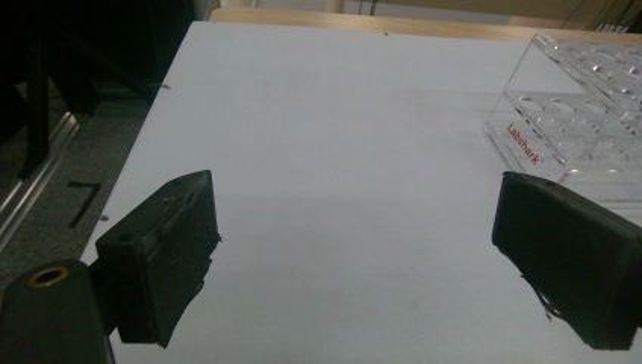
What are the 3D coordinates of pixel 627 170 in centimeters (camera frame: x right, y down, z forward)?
(19.0, -0.7, 20.1)

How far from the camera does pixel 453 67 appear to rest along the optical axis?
31.9cm

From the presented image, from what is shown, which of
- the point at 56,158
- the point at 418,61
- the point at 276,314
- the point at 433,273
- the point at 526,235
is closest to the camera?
the point at 526,235

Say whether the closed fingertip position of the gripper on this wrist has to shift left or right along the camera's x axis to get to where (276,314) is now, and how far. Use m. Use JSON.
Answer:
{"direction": "left", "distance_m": 0.029}

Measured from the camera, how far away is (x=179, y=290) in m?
0.074

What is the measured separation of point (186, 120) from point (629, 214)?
0.294 m

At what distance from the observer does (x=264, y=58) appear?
0.971ft

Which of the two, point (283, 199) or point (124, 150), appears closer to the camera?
point (283, 199)

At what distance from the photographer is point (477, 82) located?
30.3 centimetres

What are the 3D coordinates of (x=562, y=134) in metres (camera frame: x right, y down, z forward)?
(0.138, -0.027, 0.186)

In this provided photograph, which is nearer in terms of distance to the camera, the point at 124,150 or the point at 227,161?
the point at 227,161

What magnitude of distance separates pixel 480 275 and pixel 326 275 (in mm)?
79

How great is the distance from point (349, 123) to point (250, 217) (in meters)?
0.107

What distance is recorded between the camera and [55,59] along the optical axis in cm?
104.0

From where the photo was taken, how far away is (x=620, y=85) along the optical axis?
6.79 inches

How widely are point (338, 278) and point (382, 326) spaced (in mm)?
29

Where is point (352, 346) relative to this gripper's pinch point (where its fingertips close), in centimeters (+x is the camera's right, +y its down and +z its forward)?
(0.4, 6.1, 2.3)

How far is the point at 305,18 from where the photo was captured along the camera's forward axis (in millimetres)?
410

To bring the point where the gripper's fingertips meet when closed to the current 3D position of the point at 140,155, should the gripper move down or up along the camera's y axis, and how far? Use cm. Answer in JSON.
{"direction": "up", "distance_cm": 2.4}

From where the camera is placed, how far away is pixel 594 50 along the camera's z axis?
0.626ft

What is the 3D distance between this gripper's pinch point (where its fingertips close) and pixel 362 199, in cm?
8.1

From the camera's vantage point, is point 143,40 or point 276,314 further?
point 143,40

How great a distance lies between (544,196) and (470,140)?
174mm

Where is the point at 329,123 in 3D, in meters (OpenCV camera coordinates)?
(0.006, -0.042, 0.239)

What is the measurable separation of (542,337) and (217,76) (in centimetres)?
27.0

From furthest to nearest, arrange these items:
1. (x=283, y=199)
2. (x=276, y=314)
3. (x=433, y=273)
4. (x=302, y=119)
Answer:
(x=302, y=119) → (x=283, y=199) → (x=433, y=273) → (x=276, y=314)

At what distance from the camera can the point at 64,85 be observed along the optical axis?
1105mm
